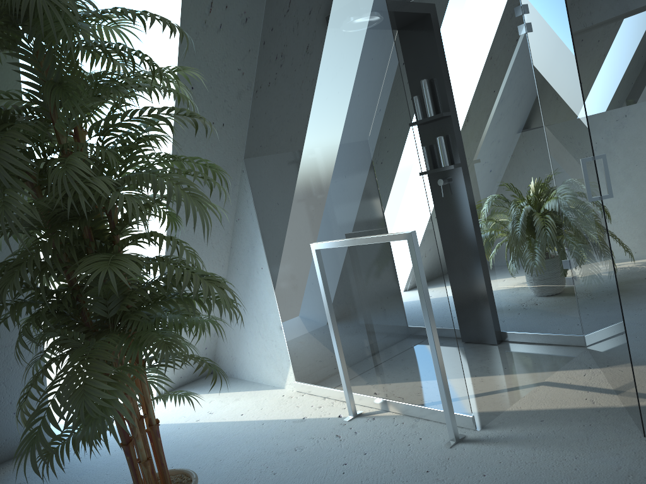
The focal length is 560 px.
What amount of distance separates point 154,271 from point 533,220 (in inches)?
84.8

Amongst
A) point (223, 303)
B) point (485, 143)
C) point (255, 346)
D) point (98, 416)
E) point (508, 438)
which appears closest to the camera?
point (98, 416)

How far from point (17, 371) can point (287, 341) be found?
141 cm

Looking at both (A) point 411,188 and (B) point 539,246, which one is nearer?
(A) point 411,188

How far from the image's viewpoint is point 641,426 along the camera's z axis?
1.96 metres

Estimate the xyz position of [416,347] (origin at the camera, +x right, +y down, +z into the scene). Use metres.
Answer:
(0.41, 0.46, 2.44)

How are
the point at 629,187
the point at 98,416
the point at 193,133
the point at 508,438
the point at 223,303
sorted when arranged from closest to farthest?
the point at 98,416
the point at 223,303
the point at 508,438
the point at 193,133
the point at 629,187

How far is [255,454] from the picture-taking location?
2.52 m

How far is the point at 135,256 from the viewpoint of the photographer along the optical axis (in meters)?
1.46

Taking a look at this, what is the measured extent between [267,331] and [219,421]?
58 cm

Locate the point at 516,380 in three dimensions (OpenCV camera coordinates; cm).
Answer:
(93, 67, 269)

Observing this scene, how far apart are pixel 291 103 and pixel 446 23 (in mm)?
1082

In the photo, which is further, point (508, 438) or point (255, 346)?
point (255, 346)

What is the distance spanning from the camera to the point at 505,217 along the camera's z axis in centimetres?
311

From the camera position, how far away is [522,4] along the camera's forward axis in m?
2.73

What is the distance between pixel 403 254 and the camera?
7.78 ft

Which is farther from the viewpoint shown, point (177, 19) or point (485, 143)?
point (485, 143)

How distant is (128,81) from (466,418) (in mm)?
1812

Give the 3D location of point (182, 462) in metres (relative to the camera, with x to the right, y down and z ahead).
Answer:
(-0.66, 1.03, 2.62)

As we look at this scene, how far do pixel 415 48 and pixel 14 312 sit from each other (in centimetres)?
256

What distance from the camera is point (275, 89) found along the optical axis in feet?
9.08

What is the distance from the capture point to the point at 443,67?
3142 millimetres

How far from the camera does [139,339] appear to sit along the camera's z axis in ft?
5.33
